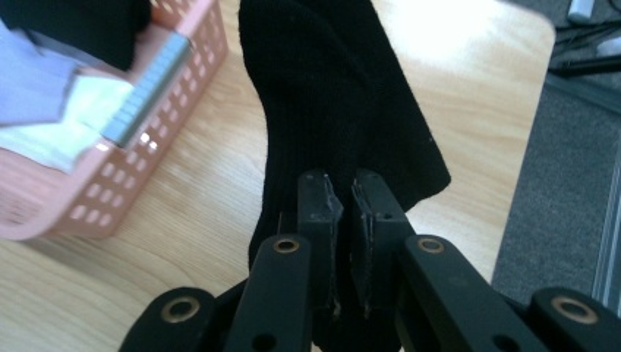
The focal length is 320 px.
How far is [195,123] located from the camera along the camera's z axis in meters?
0.269

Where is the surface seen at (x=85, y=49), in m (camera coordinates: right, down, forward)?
(-0.185, -0.105, 0.260)

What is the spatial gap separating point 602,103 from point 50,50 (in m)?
1.408

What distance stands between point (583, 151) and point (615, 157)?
0.099m

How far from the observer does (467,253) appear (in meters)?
0.250

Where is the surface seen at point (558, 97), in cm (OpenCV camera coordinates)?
(81.5, -25.9, 102.9)

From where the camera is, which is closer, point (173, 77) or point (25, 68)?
point (173, 77)

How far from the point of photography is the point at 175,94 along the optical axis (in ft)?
0.769

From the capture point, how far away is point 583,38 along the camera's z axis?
110.1cm

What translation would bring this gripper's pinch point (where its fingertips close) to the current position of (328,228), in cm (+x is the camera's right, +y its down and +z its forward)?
(-0.4, 0.4, -3.4)

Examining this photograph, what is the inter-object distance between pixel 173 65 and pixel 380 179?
0.518ft

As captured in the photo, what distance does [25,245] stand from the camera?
235 millimetres

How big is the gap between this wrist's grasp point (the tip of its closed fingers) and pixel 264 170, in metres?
0.156

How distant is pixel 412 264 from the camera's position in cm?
6.7

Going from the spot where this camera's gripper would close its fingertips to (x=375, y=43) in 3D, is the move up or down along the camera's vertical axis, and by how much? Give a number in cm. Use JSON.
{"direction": "up", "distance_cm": 6.2}

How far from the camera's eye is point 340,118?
122mm

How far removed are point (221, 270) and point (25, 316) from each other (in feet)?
0.452

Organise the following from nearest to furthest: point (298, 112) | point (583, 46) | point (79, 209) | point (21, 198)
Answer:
point (298, 112) < point (79, 209) < point (21, 198) < point (583, 46)

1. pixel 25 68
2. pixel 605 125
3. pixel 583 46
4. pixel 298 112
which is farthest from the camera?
pixel 583 46

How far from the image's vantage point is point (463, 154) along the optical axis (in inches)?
10.75

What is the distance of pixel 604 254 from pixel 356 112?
3.764 feet

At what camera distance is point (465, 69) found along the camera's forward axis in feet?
0.977

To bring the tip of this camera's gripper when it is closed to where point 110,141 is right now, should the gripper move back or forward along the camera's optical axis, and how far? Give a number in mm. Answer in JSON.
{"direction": "forward", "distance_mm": 64}

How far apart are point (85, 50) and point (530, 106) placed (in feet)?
1.287

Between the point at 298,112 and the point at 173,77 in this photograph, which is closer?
the point at 298,112

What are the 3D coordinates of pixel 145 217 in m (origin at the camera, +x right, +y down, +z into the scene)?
(-0.127, 0.032, 0.245)

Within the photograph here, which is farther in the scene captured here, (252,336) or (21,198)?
(21,198)
